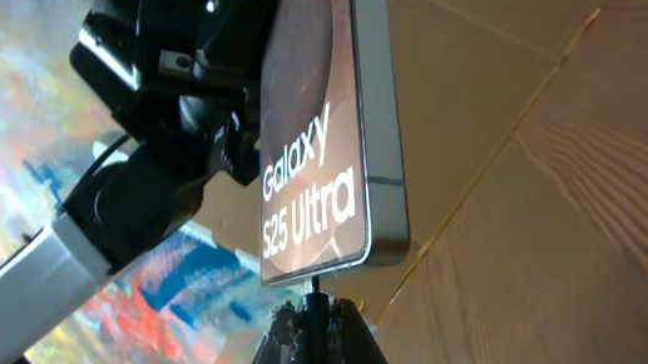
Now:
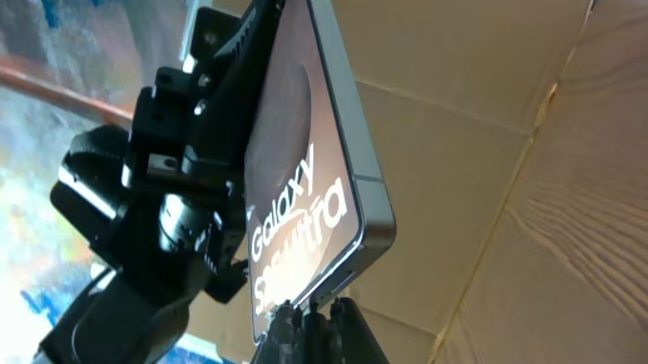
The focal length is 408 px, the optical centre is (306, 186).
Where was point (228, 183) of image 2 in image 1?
moved
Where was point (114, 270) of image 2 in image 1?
[135, 143]
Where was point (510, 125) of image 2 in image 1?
[539, 50]
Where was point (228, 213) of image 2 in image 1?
moved
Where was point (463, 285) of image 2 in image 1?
[455, 204]
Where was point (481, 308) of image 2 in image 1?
[470, 226]
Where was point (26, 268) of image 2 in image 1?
[28, 138]
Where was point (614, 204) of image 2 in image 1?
[629, 141]
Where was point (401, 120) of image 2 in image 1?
[427, 29]
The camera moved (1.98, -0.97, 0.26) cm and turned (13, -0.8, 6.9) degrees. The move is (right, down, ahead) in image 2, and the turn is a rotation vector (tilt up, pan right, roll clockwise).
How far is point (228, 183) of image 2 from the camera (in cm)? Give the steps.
Match in image 1: it moved, so can't triangulate
Estimated depth: about 19.0 cm
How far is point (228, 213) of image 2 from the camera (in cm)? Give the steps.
Match in image 1: it moved, so can't triangulate
Estimated depth: about 20.3 cm
